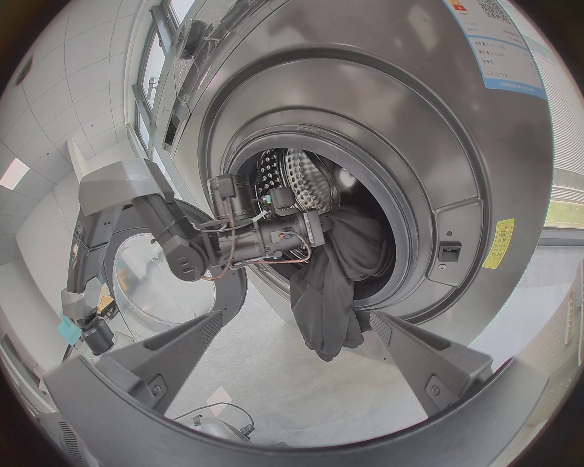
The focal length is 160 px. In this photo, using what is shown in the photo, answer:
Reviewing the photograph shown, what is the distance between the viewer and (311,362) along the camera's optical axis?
17.60 inches

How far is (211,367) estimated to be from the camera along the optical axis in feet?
1.74

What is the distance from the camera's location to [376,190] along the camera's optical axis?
4.97 inches

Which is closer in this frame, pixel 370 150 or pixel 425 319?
pixel 370 150

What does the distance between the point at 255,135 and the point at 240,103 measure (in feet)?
0.13

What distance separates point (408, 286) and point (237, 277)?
35.2 cm

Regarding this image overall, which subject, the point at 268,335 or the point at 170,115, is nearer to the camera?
the point at 170,115

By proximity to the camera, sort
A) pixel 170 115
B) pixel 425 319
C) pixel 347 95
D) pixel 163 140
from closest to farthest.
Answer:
pixel 347 95 → pixel 425 319 → pixel 170 115 → pixel 163 140

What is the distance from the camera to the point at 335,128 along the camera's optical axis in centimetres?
11.4

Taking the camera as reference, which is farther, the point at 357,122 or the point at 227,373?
the point at 227,373

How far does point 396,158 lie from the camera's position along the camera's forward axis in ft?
0.34

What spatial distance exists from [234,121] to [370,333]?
1.438 ft

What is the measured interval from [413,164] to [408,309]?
0.20 meters

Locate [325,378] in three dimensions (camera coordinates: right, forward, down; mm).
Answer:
(105, 385, 458)

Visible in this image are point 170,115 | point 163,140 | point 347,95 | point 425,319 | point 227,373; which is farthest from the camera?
point 227,373

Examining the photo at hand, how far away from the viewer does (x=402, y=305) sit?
0.19 metres

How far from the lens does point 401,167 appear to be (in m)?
0.10

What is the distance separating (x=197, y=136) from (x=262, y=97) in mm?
152

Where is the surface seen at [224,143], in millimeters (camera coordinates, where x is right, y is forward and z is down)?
(-97, 194, -128)

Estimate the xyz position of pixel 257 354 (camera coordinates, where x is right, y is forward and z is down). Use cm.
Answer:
(-14.1, 53.8, 49.0)

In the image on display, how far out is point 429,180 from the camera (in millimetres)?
96

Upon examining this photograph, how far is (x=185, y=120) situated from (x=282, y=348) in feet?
2.38

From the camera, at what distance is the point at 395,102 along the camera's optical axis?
0.08 meters
